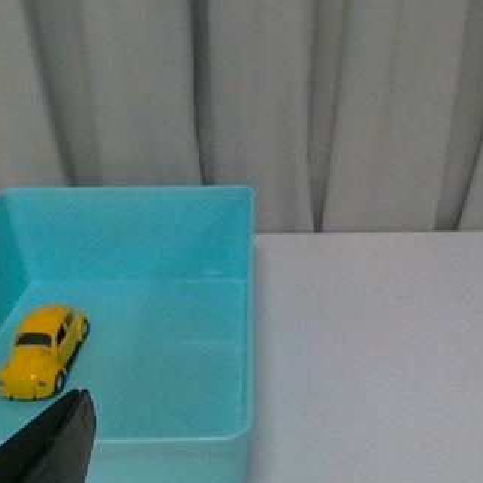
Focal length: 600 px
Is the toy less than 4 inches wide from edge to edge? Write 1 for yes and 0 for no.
1
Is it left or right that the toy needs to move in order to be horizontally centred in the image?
Right
